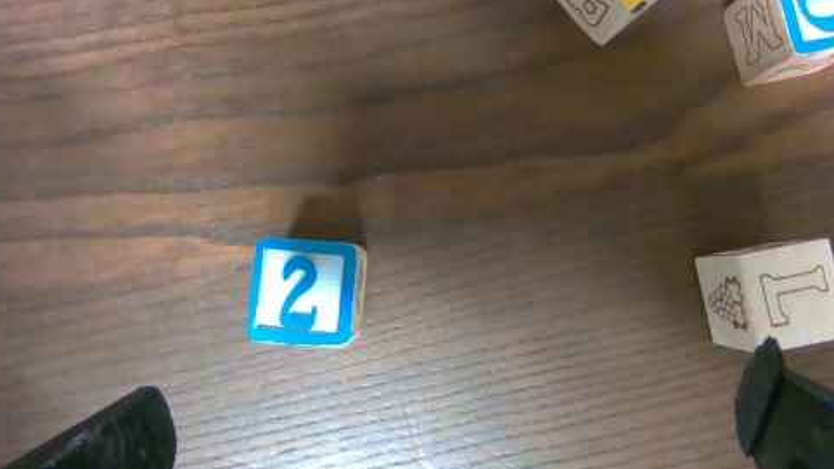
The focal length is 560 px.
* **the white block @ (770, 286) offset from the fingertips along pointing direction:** 7 cm
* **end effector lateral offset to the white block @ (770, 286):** 10 cm to the right
